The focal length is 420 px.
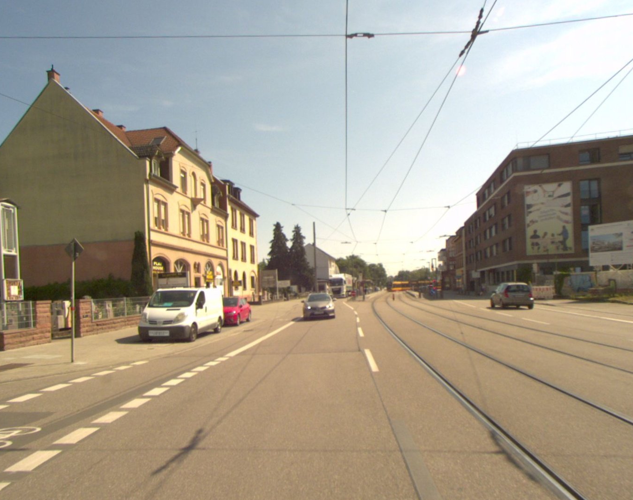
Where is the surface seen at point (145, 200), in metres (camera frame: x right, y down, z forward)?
(-11.08, -3.10, 27.60)

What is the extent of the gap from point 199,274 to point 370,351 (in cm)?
2666

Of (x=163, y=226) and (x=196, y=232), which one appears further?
(x=196, y=232)

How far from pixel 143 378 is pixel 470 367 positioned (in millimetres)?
6651

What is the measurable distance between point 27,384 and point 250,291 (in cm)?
4204

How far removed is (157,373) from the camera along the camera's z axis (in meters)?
9.09

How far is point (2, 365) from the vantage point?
1036 cm

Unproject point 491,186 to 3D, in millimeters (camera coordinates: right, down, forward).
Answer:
(26683, -9466, 66989)

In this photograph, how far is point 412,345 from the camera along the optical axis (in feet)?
37.5

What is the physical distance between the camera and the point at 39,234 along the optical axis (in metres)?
27.7

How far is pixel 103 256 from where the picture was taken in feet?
90.6

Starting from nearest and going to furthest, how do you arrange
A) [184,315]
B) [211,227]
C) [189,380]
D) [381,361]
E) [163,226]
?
[189,380]
[381,361]
[184,315]
[163,226]
[211,227]

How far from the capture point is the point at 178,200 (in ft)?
106

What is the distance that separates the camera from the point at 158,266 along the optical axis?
28.9 meters

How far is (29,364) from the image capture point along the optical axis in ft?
34.6

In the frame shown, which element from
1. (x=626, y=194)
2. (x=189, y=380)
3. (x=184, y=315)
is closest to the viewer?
(x=189, y=380)

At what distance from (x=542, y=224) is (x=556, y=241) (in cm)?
253

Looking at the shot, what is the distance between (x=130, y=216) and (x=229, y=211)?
16.4 metres

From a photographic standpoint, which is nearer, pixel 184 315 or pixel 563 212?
pixel 184 315

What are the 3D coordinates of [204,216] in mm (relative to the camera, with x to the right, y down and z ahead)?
(-9864, -2745, 37439)

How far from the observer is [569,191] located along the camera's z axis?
50.7m

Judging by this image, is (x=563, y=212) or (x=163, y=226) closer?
(x=163, y=226)

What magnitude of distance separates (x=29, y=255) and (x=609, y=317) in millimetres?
32997
